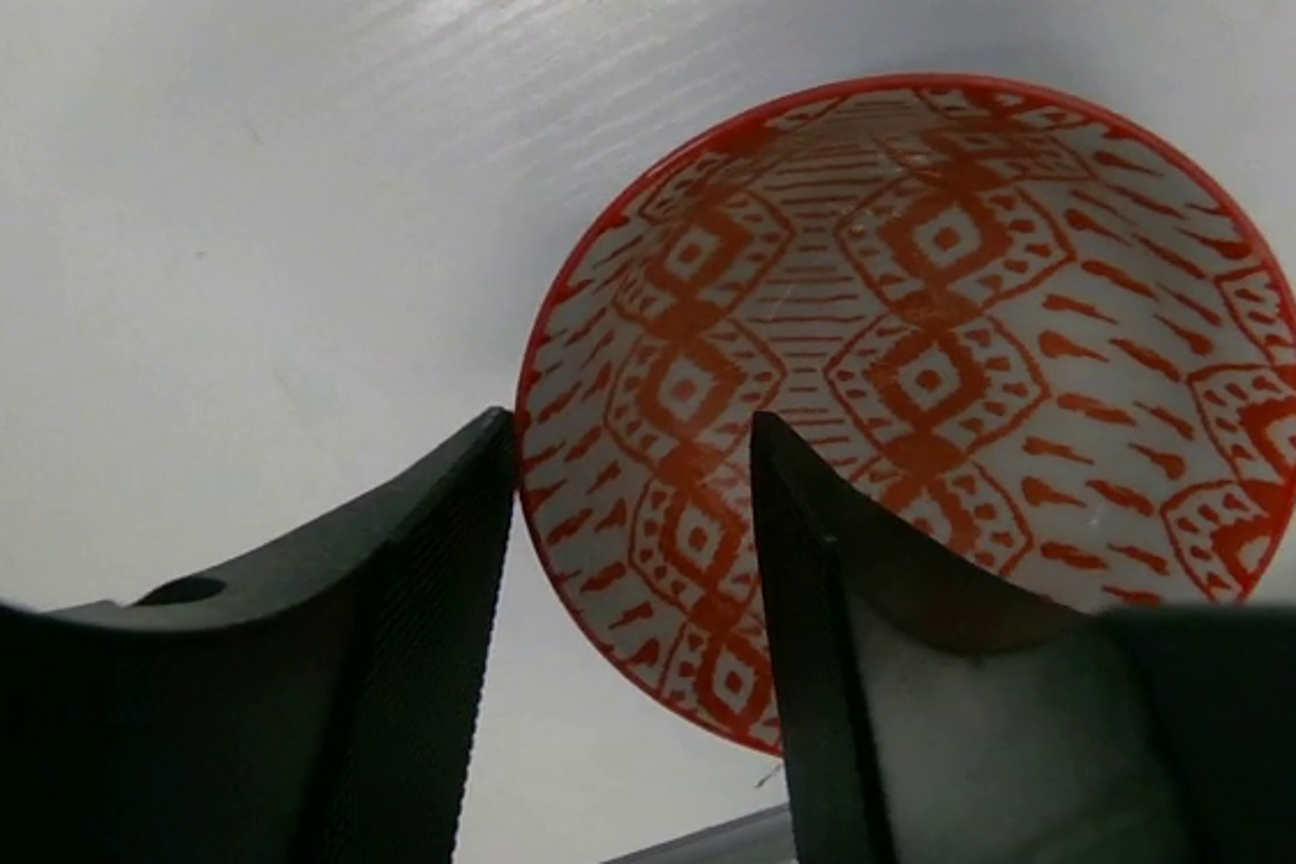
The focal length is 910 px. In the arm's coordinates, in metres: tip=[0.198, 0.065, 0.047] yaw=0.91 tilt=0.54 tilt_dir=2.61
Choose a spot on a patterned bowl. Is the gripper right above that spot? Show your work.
Patterned bowl: at (996, 299)
Where the gripper would land: (639, 397)
Gap right in the image ≈ 0.062 m
Gap up in the image ≈ 0.018 m
Image right, in the arm's axes = (cos(yaw), sin(yaw)) = (cos(0.91), sin(0.91)) = (0.614, 0.790)
Image up, in the arm's axes = (-sin(yaw), cos(yaw)) = (-0.790, 0.614)
Move = gap right × image right + gap up × image up = 0.062 × (0.614, 0.790) + 0.018 × (-0.790, 0.614) = (0.024, 0.060) m
New position = tip + move = (0.198, 0.065) + (0.024, 0.060) = (0.222, 0.125) m
Length of the move = √(0.024² + 0.060²) = 0.065 m
Lined up (within 0.02 m)? 0.065 ≥ 0.02, so no
